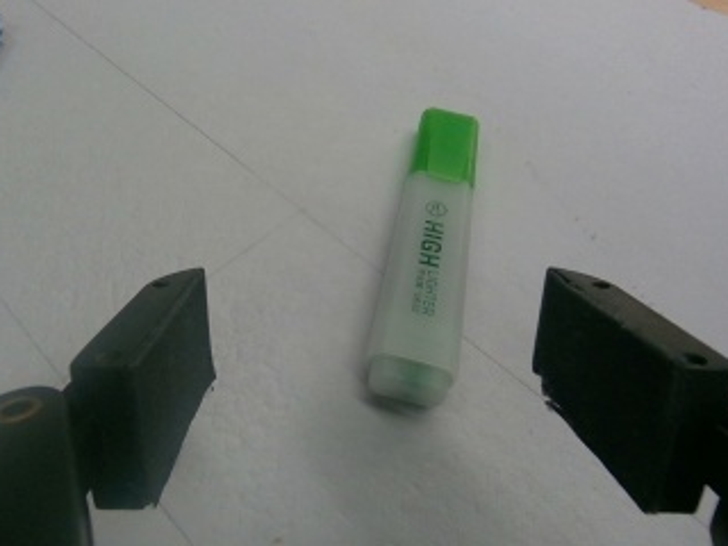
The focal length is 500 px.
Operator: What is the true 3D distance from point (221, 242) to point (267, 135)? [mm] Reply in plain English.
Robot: It comes to 57 mm.
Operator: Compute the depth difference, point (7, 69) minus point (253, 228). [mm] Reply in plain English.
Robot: It's 32 mm farther away.
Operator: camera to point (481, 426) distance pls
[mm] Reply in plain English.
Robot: The camera is 142 mm from point (481, 426).
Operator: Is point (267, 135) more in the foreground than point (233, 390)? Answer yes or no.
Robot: no
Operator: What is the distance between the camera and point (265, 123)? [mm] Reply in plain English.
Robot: Looks like 202 mm.
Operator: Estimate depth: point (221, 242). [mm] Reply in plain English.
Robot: Roughly 165 mm.
